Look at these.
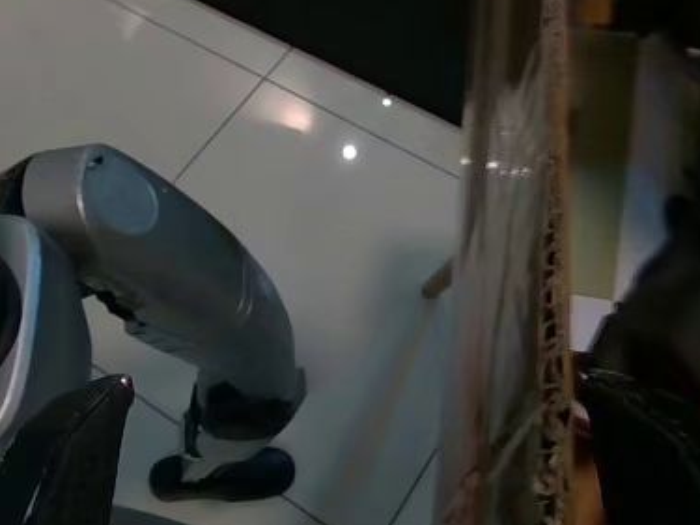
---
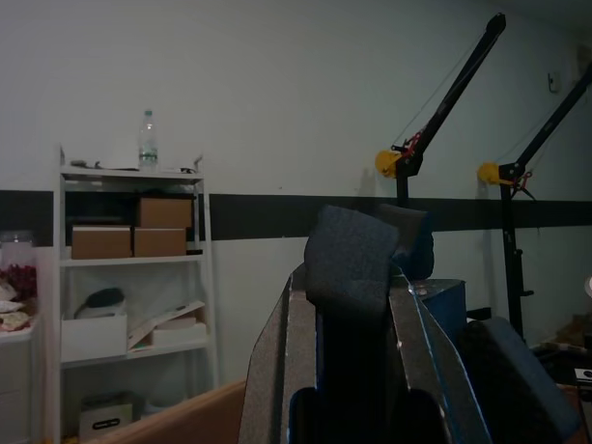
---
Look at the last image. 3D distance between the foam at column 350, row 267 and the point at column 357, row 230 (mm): 12
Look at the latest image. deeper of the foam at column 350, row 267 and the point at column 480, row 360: point at column 480, row 360
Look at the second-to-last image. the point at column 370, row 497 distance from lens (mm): 905
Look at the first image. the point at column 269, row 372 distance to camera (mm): 599
